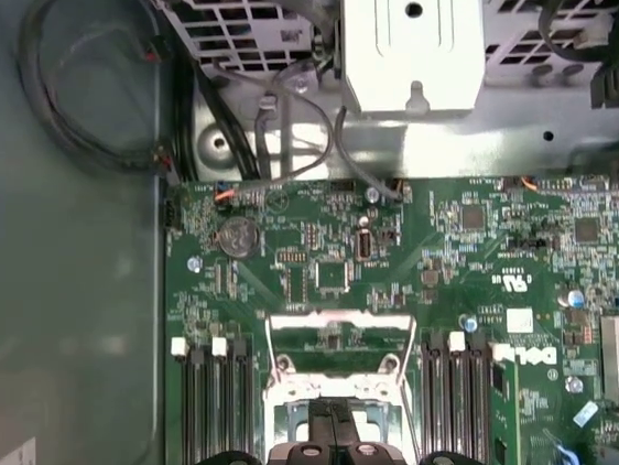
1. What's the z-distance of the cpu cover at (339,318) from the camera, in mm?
Approximately 226 mm.
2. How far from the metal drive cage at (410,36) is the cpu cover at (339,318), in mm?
137 mm
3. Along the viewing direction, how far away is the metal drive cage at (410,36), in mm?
The depth is 151 mm.
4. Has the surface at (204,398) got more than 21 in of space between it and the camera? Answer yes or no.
no
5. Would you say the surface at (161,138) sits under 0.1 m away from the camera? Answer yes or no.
no
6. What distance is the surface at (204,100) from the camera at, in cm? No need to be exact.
It's roughly 25 cm from the lens.
